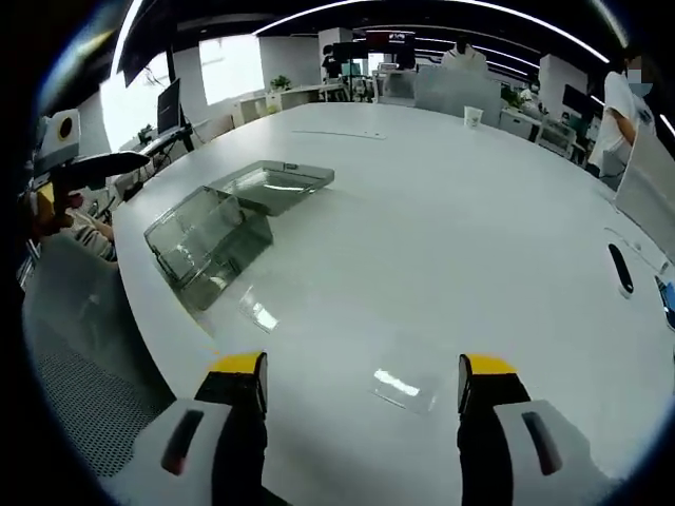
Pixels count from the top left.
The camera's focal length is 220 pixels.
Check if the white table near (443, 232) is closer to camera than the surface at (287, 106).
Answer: yes
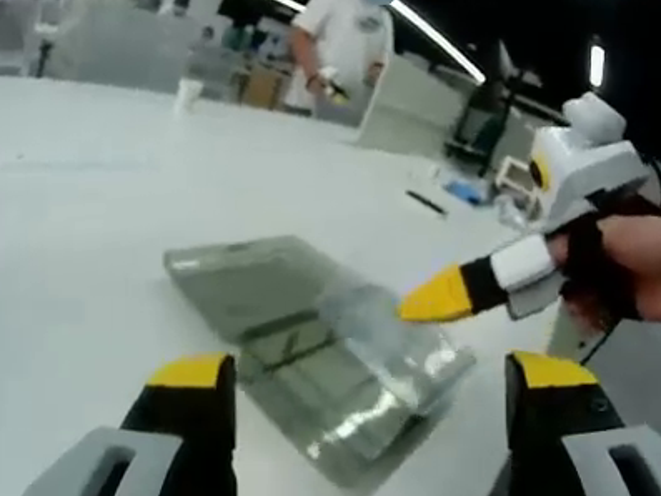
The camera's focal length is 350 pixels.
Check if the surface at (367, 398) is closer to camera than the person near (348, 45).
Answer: yes
